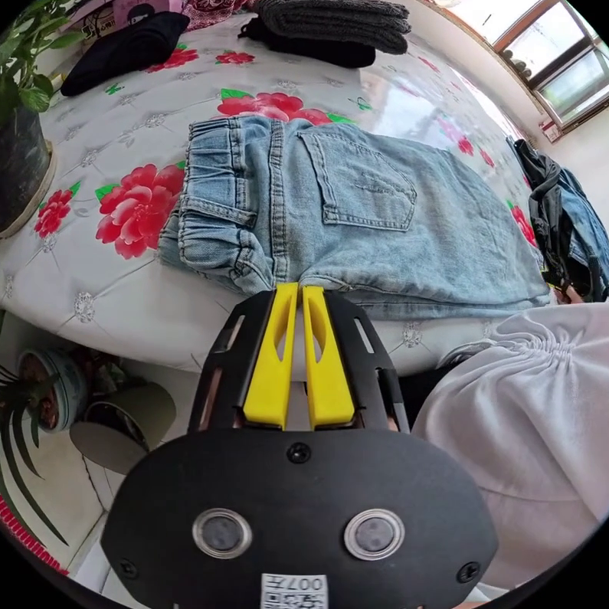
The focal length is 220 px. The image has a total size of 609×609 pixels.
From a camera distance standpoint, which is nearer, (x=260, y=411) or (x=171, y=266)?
(x=260, y=411)

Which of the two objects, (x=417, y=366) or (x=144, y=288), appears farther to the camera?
(x=417, y=366)

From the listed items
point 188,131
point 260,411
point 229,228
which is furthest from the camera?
point 188,131

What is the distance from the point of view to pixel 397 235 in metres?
0.241

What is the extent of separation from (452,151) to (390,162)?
0.321 m

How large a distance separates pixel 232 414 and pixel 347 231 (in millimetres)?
199

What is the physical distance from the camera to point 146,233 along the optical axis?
0.624ft

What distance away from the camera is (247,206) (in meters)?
0.178

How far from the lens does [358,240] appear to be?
0.719 feet

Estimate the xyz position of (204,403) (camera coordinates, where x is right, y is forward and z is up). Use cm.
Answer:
(-3.3, 6.5, -3.4)

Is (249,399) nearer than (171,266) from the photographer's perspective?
Yes

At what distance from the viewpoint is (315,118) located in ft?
0.877

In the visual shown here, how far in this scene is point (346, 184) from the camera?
22.0cm

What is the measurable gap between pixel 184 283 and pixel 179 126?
0.242m

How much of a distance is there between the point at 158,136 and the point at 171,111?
0.062 metres

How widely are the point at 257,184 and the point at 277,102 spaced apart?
0.752 ft

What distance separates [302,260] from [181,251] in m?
0.103

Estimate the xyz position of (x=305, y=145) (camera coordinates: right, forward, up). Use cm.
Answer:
(0.1, 20.4, 17.9)

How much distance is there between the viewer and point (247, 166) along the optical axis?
18.2cm

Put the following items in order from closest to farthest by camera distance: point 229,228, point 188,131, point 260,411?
point 260,411 → point 229,228 → point 188,131

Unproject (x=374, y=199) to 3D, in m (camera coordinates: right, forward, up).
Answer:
(0.087, 0.235, 0.126)

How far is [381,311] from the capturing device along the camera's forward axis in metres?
0.239

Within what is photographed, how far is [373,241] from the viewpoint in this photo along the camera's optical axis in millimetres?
226
